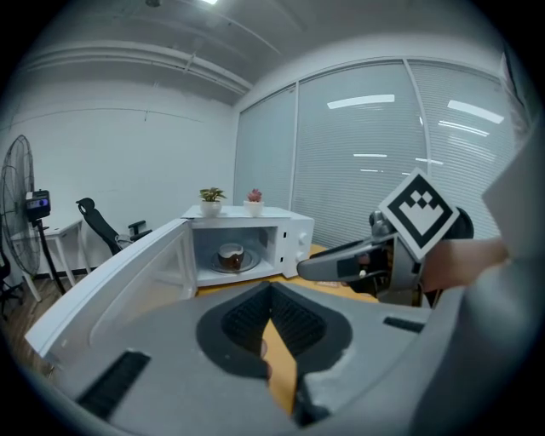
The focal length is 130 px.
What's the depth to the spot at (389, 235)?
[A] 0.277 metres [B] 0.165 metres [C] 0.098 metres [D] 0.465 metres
C
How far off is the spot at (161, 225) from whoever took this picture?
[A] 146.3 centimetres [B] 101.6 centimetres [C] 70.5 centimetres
A
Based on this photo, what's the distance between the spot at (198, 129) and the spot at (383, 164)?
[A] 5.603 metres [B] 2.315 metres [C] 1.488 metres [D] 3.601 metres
B
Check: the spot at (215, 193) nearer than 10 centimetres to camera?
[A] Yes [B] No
B
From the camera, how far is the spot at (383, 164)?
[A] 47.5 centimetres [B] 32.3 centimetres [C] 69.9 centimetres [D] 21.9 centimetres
C
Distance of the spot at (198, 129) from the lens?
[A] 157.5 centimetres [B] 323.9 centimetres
A
